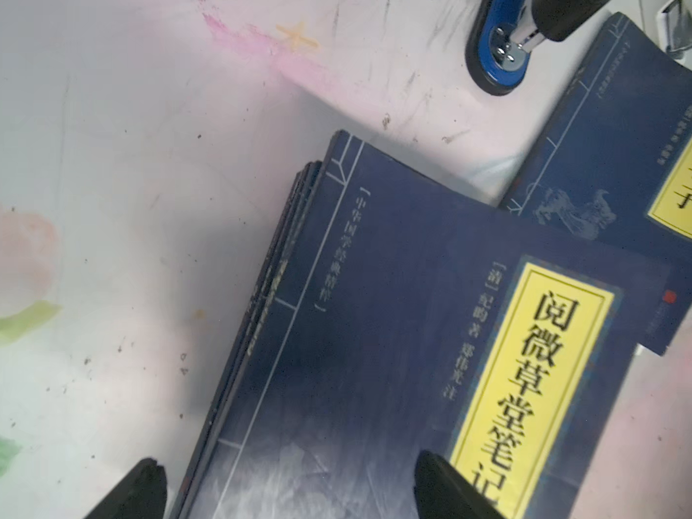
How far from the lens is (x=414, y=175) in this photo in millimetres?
142

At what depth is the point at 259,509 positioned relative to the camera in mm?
110

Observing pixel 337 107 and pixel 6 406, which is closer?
pixel 6 406

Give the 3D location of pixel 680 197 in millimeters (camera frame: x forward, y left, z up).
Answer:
(261, -216, 38)

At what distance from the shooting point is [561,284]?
140mm

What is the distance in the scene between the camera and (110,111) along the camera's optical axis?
140 mm

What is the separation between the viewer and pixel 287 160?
0.17m

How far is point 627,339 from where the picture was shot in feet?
0.45

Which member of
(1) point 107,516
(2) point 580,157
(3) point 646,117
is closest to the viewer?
(1) point 107,516

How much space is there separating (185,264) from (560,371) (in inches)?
6.34

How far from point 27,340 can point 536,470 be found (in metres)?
0.21

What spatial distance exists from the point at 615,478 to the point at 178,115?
0.35 meters

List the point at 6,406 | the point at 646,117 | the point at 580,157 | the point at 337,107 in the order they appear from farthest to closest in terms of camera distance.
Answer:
the point at 646,117, the point at 580,157, the point at 337,107, the point at 6,406

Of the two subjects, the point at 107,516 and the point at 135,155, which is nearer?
the point at 107,516

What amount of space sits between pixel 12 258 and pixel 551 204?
296mm

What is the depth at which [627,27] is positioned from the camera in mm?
277

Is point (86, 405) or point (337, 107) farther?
point (337, 107)

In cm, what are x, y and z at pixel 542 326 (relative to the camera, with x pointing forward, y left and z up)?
(13.9, -7.3, -2.4)

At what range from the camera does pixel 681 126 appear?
0.896 ft

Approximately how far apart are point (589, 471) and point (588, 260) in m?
0.18

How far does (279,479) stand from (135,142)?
15.0 cm

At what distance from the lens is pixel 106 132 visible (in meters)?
0.14

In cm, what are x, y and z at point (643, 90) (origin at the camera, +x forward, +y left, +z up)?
(27.3, -20.1, 10.9)
